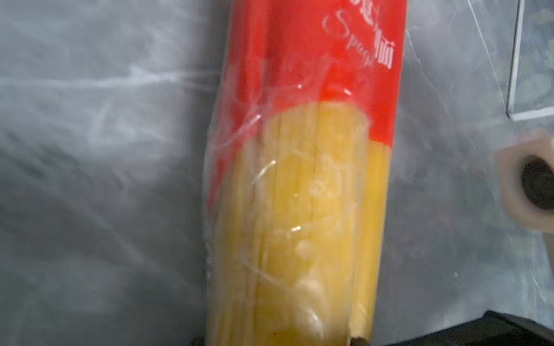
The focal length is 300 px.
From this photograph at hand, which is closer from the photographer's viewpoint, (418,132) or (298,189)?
(298,189)

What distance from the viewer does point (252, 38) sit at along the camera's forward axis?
0.284 feet

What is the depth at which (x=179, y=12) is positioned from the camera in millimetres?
97

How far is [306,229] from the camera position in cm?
7.9

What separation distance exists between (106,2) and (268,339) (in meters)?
0.095

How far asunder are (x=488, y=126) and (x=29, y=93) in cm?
30.6

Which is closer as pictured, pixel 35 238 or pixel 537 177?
pixel 35 238

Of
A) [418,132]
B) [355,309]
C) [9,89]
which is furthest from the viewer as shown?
[418,132]

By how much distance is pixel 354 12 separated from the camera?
9.3cm

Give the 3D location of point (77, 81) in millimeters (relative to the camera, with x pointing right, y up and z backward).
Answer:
(-52, 22, -79)

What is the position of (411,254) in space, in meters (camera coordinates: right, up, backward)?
(0.079, -0.045, -0.173)

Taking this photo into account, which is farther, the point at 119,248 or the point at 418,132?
the point at 418,132

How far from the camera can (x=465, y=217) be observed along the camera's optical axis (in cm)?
22.0

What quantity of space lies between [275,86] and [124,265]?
6.2cm

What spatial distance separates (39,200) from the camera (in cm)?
7.3

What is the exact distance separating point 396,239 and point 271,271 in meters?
0.111

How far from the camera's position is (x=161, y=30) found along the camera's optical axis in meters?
0.093

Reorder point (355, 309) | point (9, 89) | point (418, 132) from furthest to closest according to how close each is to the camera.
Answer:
point (418, 132) > point (355, 309) > point (9, 89)

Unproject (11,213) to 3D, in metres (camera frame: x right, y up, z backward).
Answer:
(-0.061, -0.009, -0.070)

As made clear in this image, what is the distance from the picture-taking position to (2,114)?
7.0cm

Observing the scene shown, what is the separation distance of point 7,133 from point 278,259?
6.9cm

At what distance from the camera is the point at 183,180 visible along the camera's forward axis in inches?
3.71

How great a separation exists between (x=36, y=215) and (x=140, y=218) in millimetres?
23
